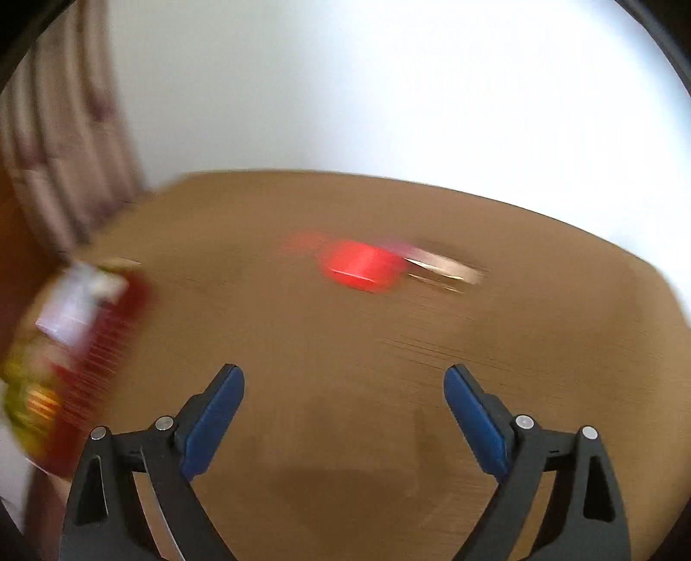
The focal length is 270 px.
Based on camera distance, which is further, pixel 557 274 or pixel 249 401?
pixel 557 274

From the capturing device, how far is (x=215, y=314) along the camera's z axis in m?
0.21

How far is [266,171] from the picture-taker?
0.46 metres

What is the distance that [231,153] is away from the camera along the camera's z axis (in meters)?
0.49

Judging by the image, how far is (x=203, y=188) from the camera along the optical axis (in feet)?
1.44

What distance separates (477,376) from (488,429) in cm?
10.1

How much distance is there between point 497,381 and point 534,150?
14.59 inches

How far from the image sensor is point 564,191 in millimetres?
307

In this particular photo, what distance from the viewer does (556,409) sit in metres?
0.13

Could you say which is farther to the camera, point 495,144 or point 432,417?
point 495,144

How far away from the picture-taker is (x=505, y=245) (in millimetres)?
259

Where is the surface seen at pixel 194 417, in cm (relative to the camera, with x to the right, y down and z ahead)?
(-4.9, 3.9, 6.9)

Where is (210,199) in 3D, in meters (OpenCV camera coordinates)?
(-0.235, -0.166, 0.395)

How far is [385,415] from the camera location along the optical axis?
14.8 centimetres

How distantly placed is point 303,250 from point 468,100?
0.33 m

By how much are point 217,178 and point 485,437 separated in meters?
0.59

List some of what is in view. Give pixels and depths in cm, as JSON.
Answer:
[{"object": "blurred red block", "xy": [361, 266], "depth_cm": 22.9}]

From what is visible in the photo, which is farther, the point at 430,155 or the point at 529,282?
the point at 430,155
